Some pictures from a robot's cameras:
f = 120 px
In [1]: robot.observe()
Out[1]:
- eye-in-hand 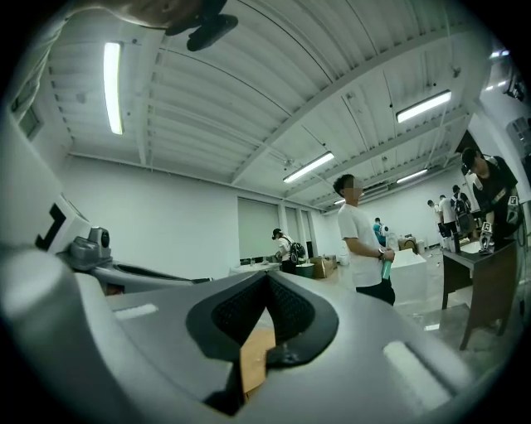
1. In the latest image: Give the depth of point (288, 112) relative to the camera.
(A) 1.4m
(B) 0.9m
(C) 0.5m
(A) 1.4m
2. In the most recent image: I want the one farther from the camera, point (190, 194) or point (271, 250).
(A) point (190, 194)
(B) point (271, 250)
(B) point (271, 250)
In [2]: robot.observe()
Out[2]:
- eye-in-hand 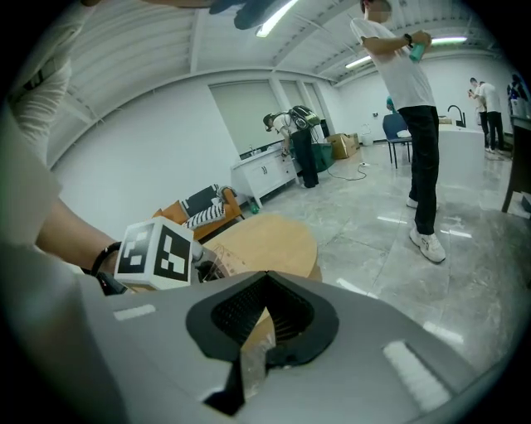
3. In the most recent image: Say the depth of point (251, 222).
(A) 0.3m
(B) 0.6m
(B) 0.6m
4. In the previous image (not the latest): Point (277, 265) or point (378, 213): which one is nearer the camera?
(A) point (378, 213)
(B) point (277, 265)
(B) point (277, 265)
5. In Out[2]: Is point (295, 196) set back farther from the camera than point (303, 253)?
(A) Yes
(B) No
(A) Yes
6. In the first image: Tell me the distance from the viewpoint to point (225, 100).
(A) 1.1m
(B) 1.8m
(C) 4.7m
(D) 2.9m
(A) 1.1m
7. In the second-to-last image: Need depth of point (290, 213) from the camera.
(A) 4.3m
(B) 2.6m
(A) 4.3m
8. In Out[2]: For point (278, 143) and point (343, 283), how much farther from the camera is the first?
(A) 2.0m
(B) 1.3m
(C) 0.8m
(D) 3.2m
(A) 2.0m
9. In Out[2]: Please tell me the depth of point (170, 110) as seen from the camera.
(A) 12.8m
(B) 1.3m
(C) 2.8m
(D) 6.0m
(B) 1.3m
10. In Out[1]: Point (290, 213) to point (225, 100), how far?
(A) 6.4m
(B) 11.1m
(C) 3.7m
(C) 3.7m
